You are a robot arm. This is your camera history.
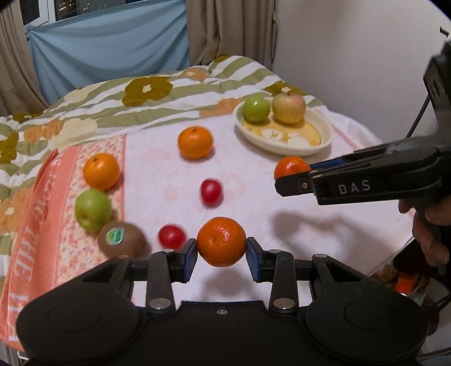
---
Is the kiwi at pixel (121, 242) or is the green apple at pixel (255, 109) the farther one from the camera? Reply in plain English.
The more distant is the green apple.
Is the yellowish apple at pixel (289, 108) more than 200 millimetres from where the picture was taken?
yes
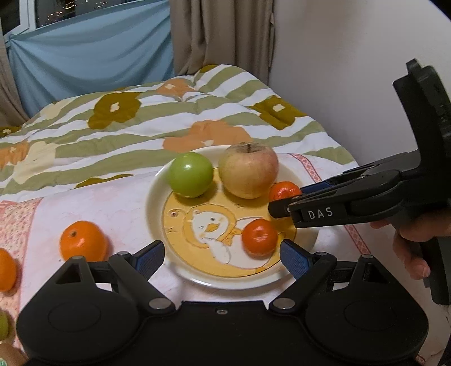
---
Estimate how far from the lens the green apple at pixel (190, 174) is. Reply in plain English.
Roughly 240 millimetres.
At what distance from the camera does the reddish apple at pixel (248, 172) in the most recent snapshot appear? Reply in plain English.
I'd estimate 227 millimetres.
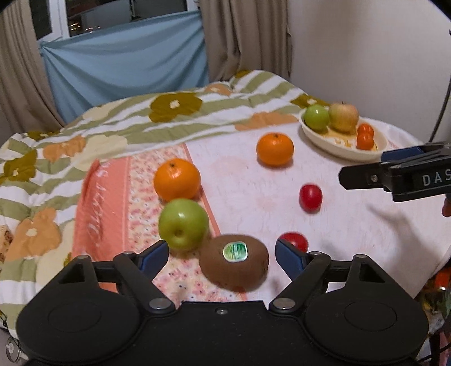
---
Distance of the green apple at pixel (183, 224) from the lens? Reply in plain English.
Close to 195 millimetres.
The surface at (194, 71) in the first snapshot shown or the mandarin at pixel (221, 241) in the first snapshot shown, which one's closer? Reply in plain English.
the mandarin at pixel (221, 241) in the first snapshot shown
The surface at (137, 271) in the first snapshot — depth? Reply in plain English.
Close to 95 millimetres.
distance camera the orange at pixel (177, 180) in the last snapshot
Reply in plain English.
I'd say 249 millimetres.
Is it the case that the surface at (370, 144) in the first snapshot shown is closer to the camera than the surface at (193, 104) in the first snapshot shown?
yes
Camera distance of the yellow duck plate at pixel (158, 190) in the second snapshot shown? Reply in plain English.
Roughly 248 millimetres.
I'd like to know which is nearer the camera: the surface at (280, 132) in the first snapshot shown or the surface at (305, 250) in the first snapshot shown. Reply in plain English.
Pretty sure it's the surface at (305, 250) in the first snapshot shown.
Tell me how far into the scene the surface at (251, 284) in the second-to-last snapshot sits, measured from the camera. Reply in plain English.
168 millimetres from the camera.
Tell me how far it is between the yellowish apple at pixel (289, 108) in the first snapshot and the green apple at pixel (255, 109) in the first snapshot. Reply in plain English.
About 66 millimetres apart.
